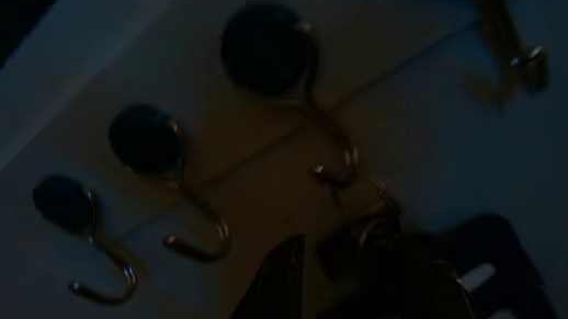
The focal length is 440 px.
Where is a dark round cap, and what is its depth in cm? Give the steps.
Pixel: (265, 49)
Edges: (225, 28), (306, 66)
Span in the image = sqrt((306 - 225)**2 + (66 - 28)**2) = 89 px
Real span ~ 1.9 cm
Depth = focal length * real span / span in the image = 440 * 1.9 / 89 = 9.4 cm
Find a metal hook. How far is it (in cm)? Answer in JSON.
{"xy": [64, 200], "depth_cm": 13.0}
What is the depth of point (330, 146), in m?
0.11
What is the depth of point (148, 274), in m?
0.14
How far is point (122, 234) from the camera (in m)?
0.14
